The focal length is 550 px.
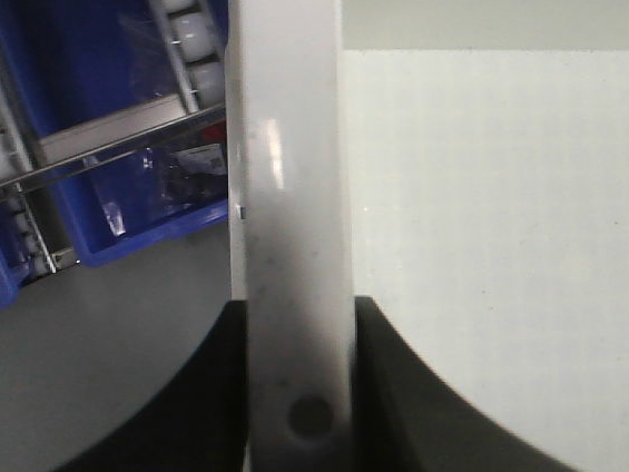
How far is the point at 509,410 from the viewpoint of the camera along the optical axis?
0.33 meters

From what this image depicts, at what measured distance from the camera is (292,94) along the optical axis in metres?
0.09

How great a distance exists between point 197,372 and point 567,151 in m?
0.28

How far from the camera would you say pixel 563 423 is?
1.051ft

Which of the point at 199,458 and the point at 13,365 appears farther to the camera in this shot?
the point at 13,365

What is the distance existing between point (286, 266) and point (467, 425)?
0.113 feet

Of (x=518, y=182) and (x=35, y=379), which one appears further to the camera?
(x=35, y=379)

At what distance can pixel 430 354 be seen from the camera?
31.0 centimetres

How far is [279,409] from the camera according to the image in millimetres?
87

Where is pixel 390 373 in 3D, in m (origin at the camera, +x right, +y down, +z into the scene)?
(0.012, 0.021, 0.087)

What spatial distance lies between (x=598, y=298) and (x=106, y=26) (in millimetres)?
782

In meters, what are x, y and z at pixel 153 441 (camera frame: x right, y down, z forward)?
(-0.020, 0.026, 0.072)

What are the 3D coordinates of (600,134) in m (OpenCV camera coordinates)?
(0.160, -0.057, 0.314)

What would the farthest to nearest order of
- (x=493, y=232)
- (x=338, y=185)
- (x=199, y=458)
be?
(x=493, y=232), (x=338, y=185), (x=199, y=458)

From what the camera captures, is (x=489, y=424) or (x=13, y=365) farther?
(x=13, y=365)

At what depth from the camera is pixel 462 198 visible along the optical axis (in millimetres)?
296

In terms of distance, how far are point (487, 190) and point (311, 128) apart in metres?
0.23

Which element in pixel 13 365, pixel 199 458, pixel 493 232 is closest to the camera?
pixel 199 458

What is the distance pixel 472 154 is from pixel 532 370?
0.12m

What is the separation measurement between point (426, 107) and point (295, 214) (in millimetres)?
210

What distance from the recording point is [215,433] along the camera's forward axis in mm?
75

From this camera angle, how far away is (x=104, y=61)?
83.2 cm

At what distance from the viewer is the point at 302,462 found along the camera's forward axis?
8.5cm
